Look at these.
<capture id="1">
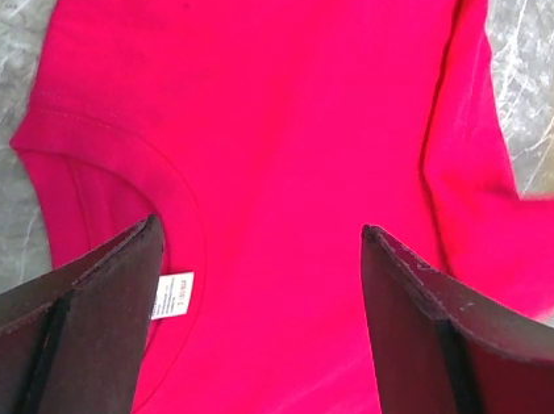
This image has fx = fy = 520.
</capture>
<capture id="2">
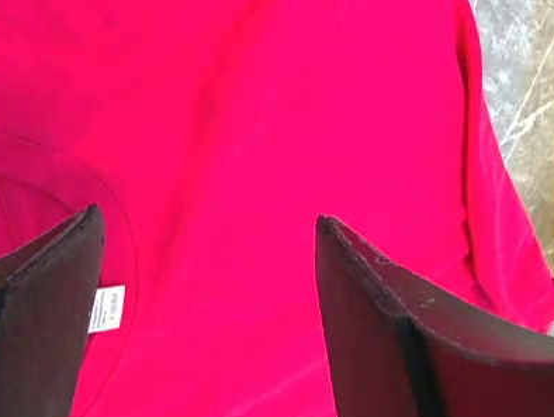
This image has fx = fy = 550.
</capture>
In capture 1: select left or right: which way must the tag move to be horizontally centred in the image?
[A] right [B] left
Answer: [A]
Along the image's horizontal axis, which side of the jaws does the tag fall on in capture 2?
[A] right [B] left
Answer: [B]
